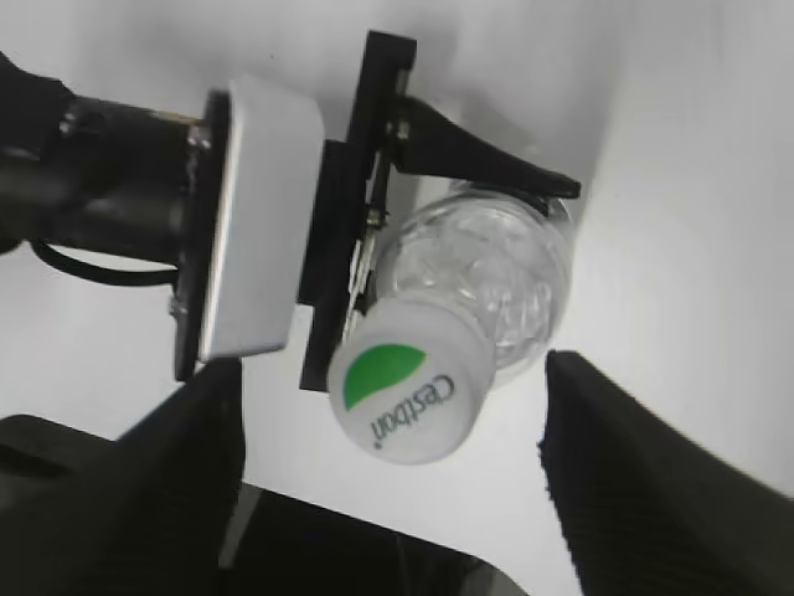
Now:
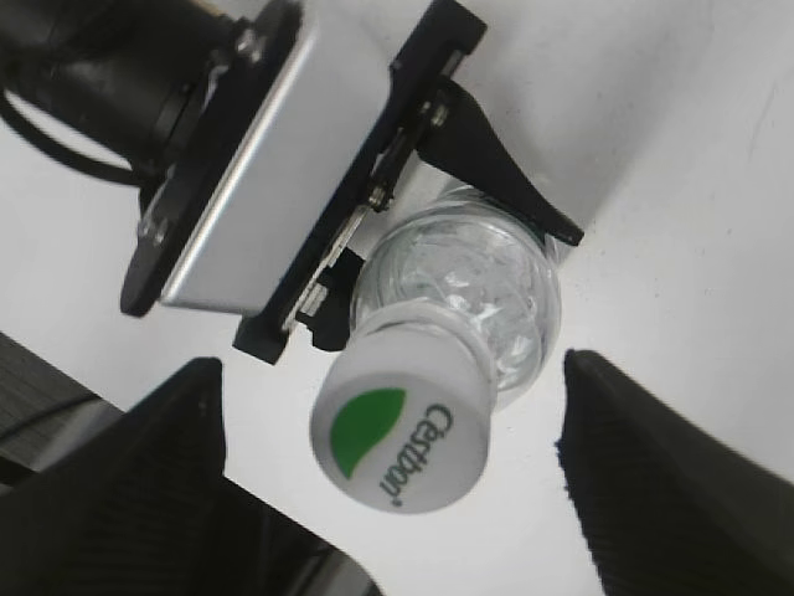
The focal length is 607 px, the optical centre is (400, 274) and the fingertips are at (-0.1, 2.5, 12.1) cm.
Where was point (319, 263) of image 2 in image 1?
[350, 292]
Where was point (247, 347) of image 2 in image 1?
[310, 386]
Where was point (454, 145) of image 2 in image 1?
[425, 150]
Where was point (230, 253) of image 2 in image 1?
[243, 302]
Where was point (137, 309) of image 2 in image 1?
[185, 374]
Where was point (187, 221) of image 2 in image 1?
[200, 289]
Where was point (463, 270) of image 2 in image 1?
[457, 254]
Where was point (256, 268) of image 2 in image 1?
[271, 307]
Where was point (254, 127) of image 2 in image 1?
[223, 197]
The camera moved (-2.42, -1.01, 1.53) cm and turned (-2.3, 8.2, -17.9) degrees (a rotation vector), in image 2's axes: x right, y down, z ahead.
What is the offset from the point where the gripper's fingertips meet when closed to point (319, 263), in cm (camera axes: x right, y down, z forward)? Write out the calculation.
Match in image 1: (350, 292)
Lens distortion: small
Corrected for the turn = (350, 292) rotated by (2.3, -8.2, 17.9) degrees = (263, 238)
Parallax in x = 263 - 319 = -56 px
Pixels from centre = 263 - 400 = -137 px
Depth = (focal length · move right - pixels from centre · move ahead) / parallax = (607 · (-2.42) - (-137) · 1.53) / (-56) = (-1468.94 - (-209.61)) / (-56) = -1259.33 / (-56) = 22.5 cm
Right of the camera = (x - centre x) · depth / focal length = (319 - 400) · 22.5 / 607 = -3.0 cm
Down from the camera = (y - centre y) · depth / focal length = (263 - 274) · 22.5 / 607 = -0.4 cm
From the fingertips = (right, down, depth) - fingertips = (-3.0, -0.4, 22.5) - (-0.1, 2.5, 12.1) = (-2.9, -2.9, 10.4) cm
Between the fingers? no
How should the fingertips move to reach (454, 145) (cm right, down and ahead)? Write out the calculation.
Match in image 1: (425, 150)
Lens distortion: small
Corrected for the turn = (425, 150) rotated by (2.3, -8.2, 17.9) degrees = (380, 125)
Parallax in x = 380 - 454 = -74 px
Pixels from centre = 380 - 400 = -20 px
Depth = (focal length · move right - pixels from centre · move ahead) / parallax = (607 · (-2.42) - (-20) · 1.53) / (-74) = (-1468.94 - (-30.6)) / (-74) = -1438.34 / (-74) = 19.4 cm
Right of the camera = (x - centre x) · depth / focal length = (454 - 400) · 19.4 / 607 = 1.7 cm
Down from the camera = (y - centre y) · depth / focal length = (145 - 274) · 19.4 / 607 = -4.1 cm
From the fingertips = (right, down, depth) - fingertips = (1.7, -4.1, 19.4) - (-0.1, 2.5, 12.1) = (1.8, -6.6, 7.3) cm
Between the fingers? no
